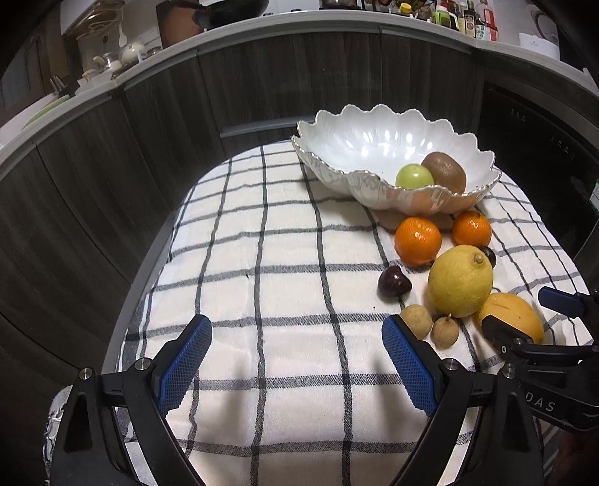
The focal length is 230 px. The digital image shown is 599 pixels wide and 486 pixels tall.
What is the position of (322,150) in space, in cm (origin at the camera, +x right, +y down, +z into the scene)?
(3.9, -15.4, 31.9)

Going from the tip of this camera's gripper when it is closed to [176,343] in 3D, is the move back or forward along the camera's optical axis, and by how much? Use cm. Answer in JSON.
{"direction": "back", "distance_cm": 5.0}

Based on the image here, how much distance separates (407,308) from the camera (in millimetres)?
154

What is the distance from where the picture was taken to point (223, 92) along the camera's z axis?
24.28 inches

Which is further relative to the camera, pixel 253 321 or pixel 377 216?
pixel 377 216

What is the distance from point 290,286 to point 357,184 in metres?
0.111

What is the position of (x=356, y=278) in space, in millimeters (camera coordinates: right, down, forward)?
(53, 22, 200)

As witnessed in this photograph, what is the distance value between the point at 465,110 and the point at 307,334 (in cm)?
96.5

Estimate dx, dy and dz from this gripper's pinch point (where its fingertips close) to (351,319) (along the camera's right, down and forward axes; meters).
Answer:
(0.043, 0.017, 0.043)

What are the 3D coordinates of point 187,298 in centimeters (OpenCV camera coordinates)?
(-10.6, 4.3, 20.2)

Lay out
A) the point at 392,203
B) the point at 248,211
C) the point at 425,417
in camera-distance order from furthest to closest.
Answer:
the point at 248,211, the point at 392,203, the point at 425,417

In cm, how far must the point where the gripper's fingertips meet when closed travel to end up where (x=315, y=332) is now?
5.0

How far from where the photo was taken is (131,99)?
1.863 feet

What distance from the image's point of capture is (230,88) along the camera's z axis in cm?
60.9

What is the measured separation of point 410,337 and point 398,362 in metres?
0.013

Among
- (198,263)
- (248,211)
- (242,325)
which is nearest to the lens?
(242,325)

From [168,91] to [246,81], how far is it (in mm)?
301

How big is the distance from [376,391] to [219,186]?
1.104 ft

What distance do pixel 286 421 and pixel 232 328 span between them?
0.087m

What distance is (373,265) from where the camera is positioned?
0.207 m

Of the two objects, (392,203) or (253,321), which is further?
(392,203)

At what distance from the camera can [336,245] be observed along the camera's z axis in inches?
8.98

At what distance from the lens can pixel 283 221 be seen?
0.857ft

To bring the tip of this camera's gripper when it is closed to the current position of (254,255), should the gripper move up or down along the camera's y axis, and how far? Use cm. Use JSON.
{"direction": "up", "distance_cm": 3.3}

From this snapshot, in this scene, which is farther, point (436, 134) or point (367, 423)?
point (436, 134)

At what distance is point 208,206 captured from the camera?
0.992ft

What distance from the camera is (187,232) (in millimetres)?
271
